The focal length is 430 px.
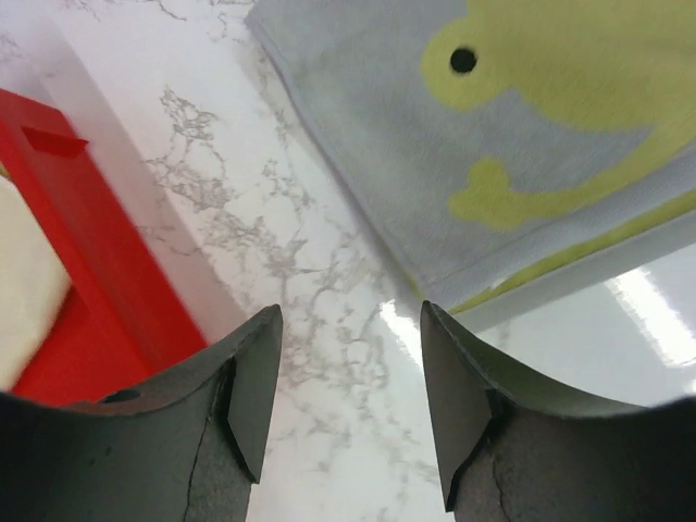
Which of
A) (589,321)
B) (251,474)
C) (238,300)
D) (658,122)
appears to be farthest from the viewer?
(238,300)

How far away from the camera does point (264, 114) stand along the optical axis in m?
0.277

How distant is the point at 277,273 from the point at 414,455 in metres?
0.144

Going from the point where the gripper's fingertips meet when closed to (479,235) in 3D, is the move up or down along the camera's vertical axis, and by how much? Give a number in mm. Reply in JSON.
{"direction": "up", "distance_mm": 34}

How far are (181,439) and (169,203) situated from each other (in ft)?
0.874

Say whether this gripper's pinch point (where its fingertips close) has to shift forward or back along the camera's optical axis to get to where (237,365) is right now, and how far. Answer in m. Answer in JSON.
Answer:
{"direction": "back", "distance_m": 0.055}

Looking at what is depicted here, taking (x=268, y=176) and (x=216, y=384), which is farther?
(x=268, y=176)

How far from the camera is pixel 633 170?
8.29 inches

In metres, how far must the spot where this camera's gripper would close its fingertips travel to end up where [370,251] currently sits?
0.118

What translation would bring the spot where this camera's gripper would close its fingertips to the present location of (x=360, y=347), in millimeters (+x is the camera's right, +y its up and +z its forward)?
(6, -35, 121)

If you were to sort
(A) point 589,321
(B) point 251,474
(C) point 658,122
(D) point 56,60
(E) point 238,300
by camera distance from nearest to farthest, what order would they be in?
1. (B) point 251,474
2. (C) point 658,122
3. (A) point 589,321
4. (E) point 238,300
5. (D) point 56,60

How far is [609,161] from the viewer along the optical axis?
21.4 centimetres

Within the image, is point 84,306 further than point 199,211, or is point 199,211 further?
point 84,306

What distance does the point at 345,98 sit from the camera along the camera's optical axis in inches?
10.29

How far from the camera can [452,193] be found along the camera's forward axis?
9.58 inches

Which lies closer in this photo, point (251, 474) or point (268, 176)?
point (251, 474)

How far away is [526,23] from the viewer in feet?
0.744

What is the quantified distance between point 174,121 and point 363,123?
0.136 meters

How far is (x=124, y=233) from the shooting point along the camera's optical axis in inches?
11.43

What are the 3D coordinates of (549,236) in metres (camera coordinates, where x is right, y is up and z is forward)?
(0.100, 0.013, 0.217)

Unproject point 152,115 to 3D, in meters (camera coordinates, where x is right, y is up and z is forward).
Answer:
(-0.142, 0.104, 0.299)

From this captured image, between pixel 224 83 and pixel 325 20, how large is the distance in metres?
0.078

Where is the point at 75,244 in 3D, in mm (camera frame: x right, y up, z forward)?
(-151, 10, 229)

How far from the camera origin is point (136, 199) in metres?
0.307

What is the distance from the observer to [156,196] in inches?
11.91

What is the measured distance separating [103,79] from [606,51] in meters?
0.325

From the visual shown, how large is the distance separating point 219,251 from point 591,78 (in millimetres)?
242
